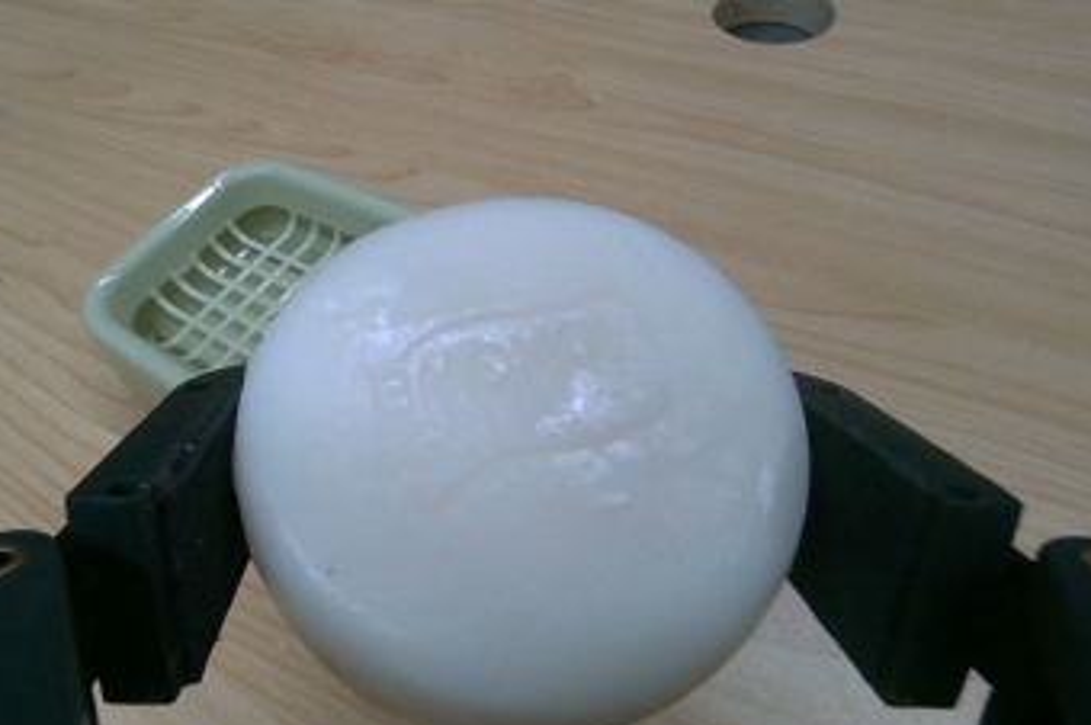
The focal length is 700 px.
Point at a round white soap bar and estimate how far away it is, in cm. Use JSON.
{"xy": [524, 463], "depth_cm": 7.2}
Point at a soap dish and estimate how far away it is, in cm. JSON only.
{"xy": [184, 299], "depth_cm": 22.4}
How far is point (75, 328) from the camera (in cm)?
24.7
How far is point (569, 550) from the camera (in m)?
0.069
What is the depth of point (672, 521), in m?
0.070
